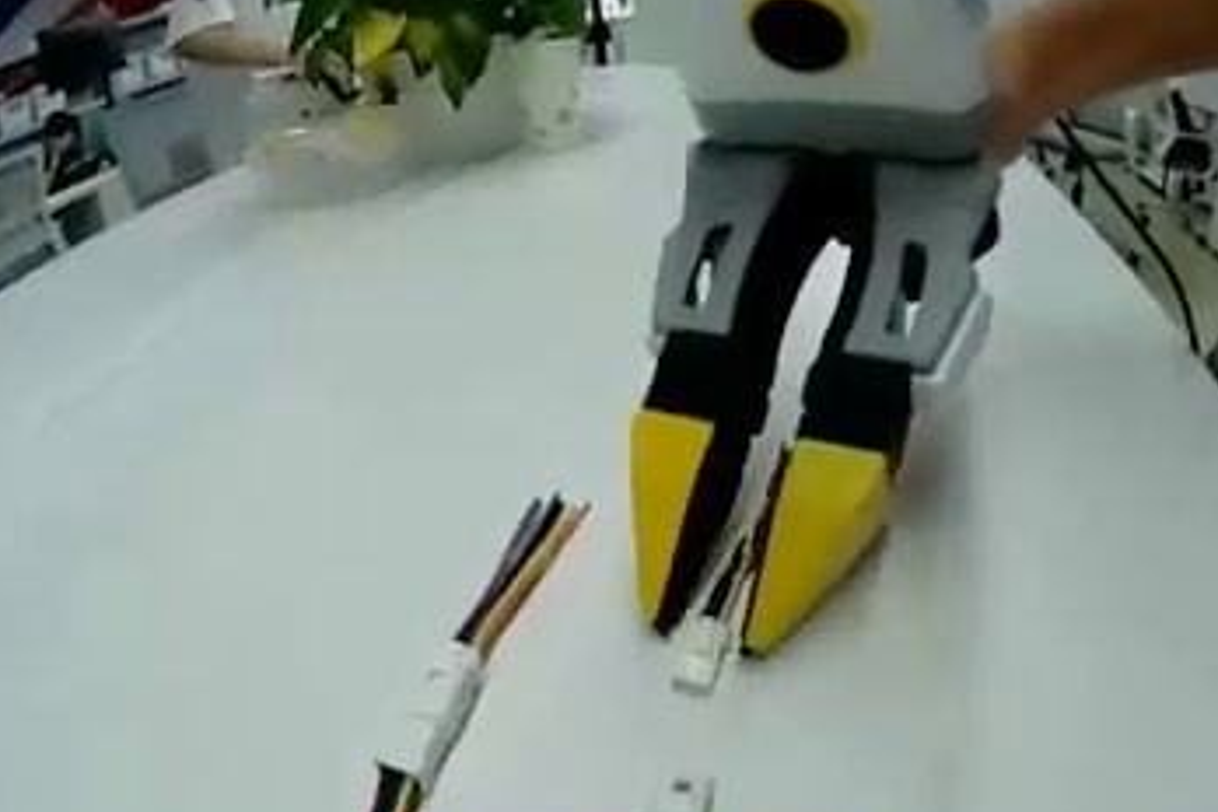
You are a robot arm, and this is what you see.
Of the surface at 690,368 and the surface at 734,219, the surface at 690,368 is lower.
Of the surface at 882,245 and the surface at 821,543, the surface at 882,245 is higher.
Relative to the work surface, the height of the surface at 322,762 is 0.000 meters.
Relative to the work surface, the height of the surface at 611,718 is 0.000 meters.
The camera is 0.129 meters above the work surface.
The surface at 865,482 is 0.037 meters above the work surface.
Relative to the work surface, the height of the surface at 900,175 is 0.088 meters.
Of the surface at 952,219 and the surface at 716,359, the surface at 716,359 is lower.
